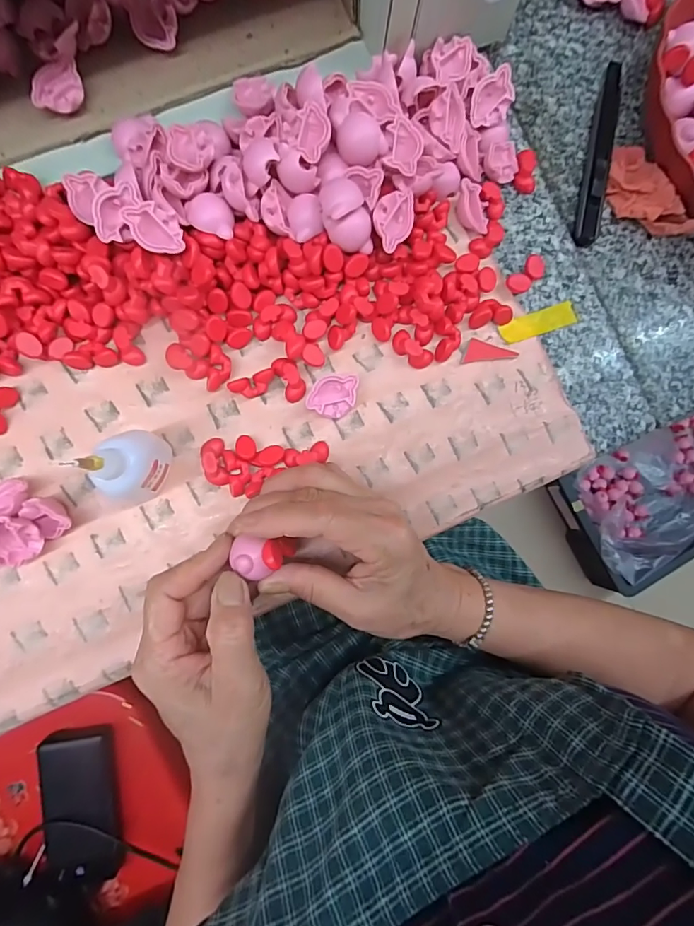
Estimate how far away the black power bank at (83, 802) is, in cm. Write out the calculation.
Edge pixels: (74, 729), (90, 884)
Physical size across the line of sight ≈ 17.1 cm
Apparent size = sqrt((90 - 74)^2 + (884 - 729)^2) = 156 px
Focal length ≈ 470 px
Depth = focal length * physical size / apparent size = 470 * 17.1 / 156 = 51.5 cm
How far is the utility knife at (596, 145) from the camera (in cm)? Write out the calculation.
Edge pixels: (615, 62), (583, 248)
Physical size across the line of sight ≈ 14.6 cm
Apparent size = sqrt((615 - 583)^2 + (248 - 62)^2) = 189 px
Depth = focal length * physical size / apparent size = 470 * 14.6 / 189 = 36.3 cm
